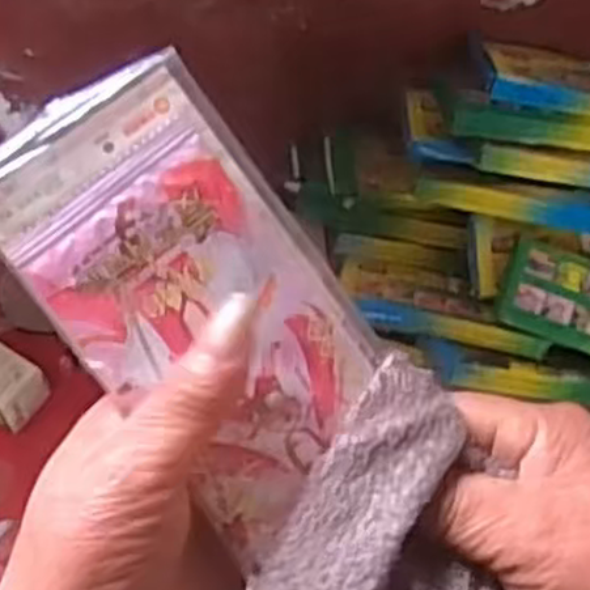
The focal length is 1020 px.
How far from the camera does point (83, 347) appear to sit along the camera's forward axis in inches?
11.60

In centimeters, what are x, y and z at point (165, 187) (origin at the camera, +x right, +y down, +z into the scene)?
(-3.8, -3.1, 29.9)

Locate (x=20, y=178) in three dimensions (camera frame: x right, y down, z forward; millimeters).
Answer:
(-79, -33, 293)

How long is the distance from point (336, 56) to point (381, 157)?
0.327 feet

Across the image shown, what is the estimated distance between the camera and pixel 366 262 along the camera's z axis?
90.6cm

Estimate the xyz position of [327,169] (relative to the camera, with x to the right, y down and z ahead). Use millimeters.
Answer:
(30, -115, 939)

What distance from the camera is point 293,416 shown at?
30.8 centimetres

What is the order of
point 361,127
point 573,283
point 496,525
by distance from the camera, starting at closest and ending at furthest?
point 496,525 < point 573,283 < point 361,127

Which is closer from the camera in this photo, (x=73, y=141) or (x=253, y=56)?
(x=73, y=141)

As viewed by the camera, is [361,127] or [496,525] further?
[361,127]

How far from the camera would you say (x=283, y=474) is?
0.31m

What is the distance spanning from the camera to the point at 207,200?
300 mm

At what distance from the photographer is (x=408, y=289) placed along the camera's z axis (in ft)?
2.91

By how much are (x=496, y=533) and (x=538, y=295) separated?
571mm

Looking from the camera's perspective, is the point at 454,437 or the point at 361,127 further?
the point at 361,127

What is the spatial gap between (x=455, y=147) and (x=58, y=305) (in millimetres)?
613

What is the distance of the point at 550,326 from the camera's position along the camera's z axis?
0.84 metres

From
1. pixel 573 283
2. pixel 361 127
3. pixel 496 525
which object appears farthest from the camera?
pixel 361 127

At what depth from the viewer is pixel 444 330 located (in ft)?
2.80

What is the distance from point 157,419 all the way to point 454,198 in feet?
2.05

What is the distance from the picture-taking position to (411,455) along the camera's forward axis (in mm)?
293

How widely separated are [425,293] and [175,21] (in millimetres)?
311

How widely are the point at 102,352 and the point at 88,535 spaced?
0.180ft
